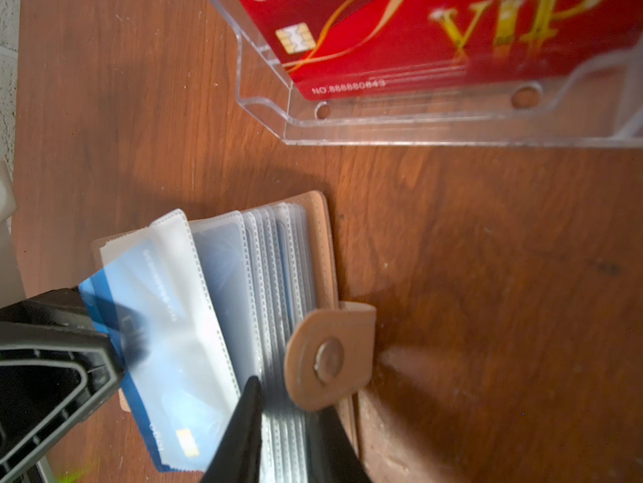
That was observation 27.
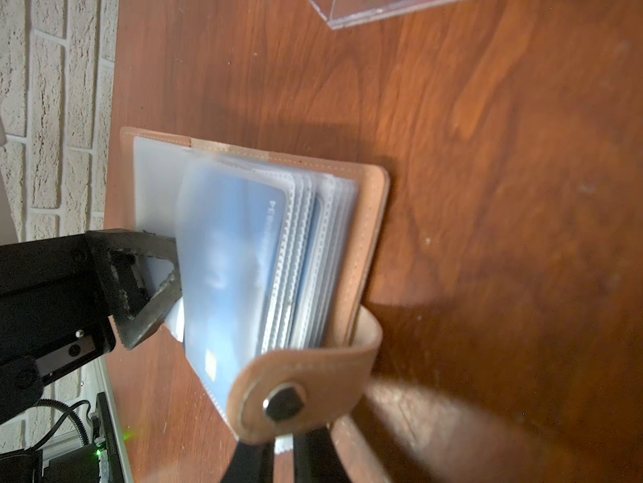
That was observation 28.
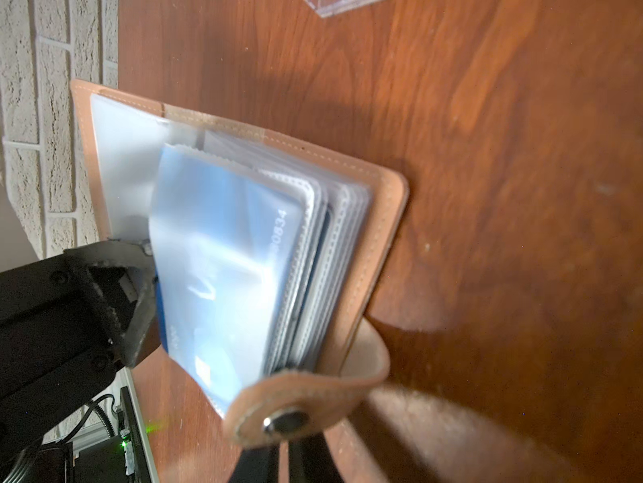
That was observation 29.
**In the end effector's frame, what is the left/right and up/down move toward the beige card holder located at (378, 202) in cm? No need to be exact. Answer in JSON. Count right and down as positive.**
{"right_cm": 2, "down_cm": -6}

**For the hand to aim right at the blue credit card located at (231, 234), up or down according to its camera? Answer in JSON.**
{"result": "up"}

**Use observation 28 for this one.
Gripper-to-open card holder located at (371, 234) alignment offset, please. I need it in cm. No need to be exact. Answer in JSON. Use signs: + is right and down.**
{"right_cm": 2, "down_cm": -5}

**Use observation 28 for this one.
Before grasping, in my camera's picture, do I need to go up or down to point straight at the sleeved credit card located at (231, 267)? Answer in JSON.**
{"result": "up"}

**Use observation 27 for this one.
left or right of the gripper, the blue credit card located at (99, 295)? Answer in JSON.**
{"result": "left"}

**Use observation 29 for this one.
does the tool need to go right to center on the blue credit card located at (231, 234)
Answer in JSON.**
{"result": false}

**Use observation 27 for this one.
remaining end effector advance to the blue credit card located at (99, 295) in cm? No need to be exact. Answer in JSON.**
{"result_cm": 4}

